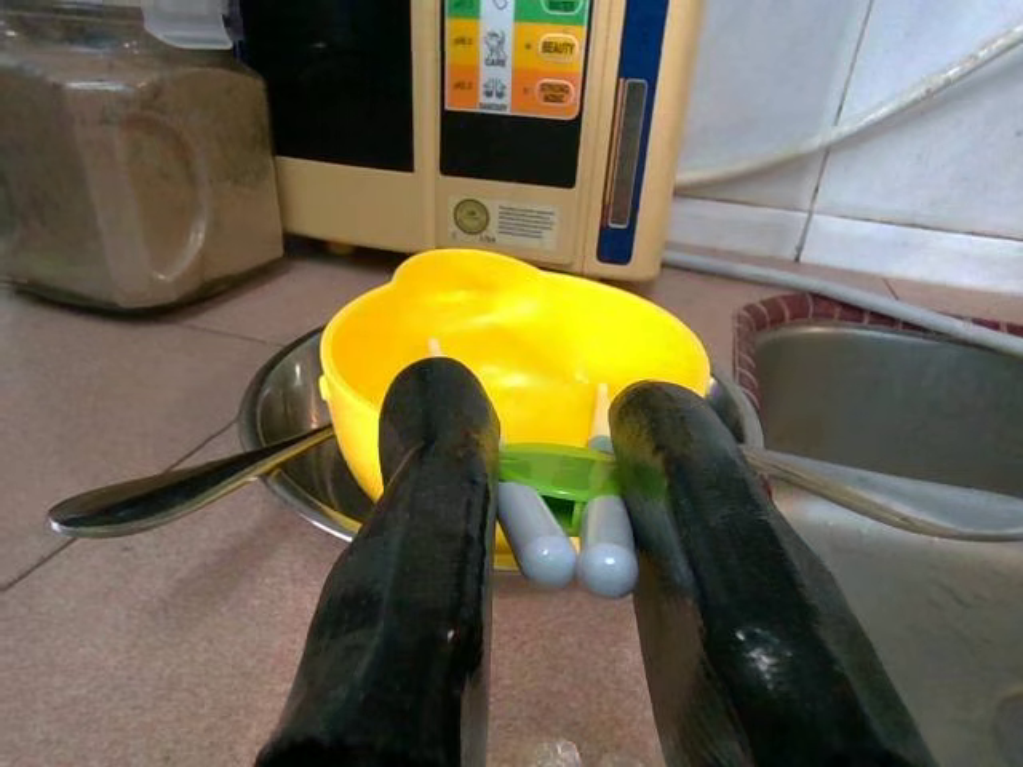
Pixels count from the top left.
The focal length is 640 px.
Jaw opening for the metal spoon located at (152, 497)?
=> 0.011 metres, roughly.
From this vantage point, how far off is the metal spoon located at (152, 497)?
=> The depth is 0.148 metres.
